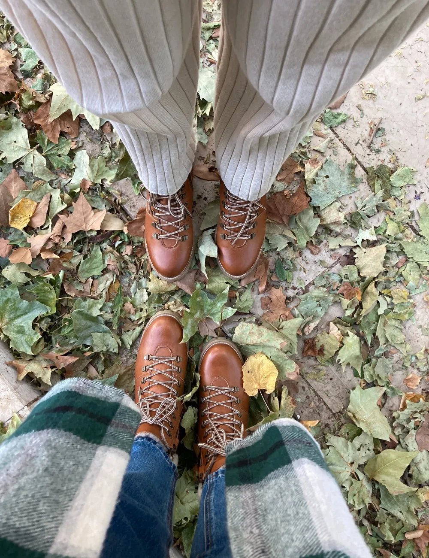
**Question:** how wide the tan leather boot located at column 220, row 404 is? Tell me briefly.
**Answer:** My estimate is 93 mm.

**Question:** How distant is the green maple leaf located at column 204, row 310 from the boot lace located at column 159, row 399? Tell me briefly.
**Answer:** It's about 186 mm.

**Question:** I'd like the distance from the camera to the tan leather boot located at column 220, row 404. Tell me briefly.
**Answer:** Maybe 798 mm.

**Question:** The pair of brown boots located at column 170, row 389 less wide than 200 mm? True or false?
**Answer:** False.

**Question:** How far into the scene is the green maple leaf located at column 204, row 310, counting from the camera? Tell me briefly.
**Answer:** The green maple leaf located at column 204, row 310 sits about 835 mm away.

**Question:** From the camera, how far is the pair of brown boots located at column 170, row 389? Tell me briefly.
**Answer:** Its depth is about 798 mm.

